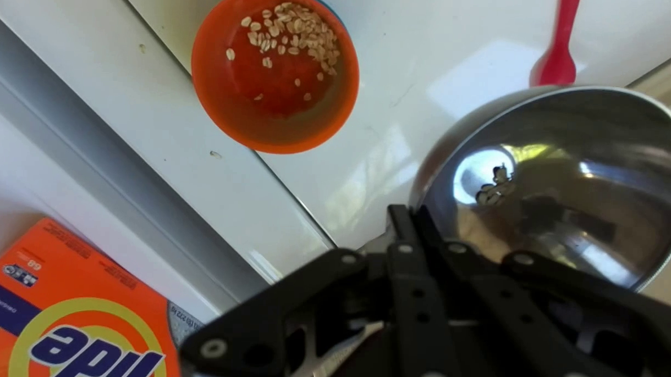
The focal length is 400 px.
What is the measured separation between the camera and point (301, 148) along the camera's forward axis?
12.34 inches

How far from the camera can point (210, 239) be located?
0.518m

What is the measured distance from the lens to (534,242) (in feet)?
0.660

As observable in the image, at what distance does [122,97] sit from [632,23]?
17.65 inches

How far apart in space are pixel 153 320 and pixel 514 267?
39.2 cm

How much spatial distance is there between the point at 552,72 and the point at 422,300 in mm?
351

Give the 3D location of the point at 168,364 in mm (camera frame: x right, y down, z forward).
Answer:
(-33, 34, 79)

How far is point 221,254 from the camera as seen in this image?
1.712 feet

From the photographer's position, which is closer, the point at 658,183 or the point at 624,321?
the point at 624,321

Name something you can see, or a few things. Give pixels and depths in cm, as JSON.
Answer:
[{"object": "orange bowl", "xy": [278, 102], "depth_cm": 34.1}, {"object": "grey bowl", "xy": [565, 215], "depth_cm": 19.4}]

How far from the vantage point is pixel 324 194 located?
15.96 inches

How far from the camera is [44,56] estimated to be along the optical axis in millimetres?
324

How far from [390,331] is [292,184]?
311 mm

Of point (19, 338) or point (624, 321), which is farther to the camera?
point (19, 338)

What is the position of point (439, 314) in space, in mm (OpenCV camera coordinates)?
(23, 28, 90)

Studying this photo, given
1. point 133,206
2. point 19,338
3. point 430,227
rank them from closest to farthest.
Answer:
point 430,227, point 19,338, point 133,206

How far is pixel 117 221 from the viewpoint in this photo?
39.8cm

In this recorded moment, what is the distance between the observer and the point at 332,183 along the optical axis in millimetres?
400
